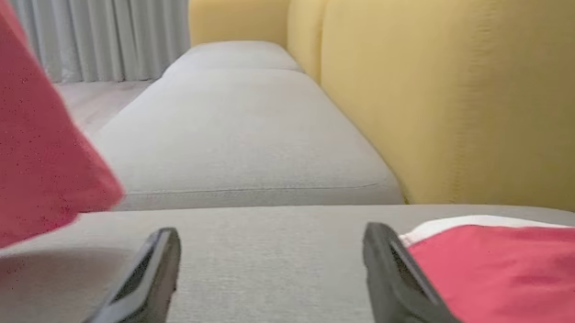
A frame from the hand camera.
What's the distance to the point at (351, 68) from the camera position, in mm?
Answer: Looks like 1167 millimeters.
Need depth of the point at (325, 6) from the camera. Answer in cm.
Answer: 165.7 centimeters, roughly.
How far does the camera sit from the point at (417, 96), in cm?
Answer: Roughly 71.0 centimeters from the viewpoint.
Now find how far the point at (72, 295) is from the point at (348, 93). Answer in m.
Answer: Estimated: 0.948 meters.
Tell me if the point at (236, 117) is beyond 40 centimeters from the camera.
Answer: yep
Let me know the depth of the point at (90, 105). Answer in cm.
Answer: It's 284.5 centimeters away.
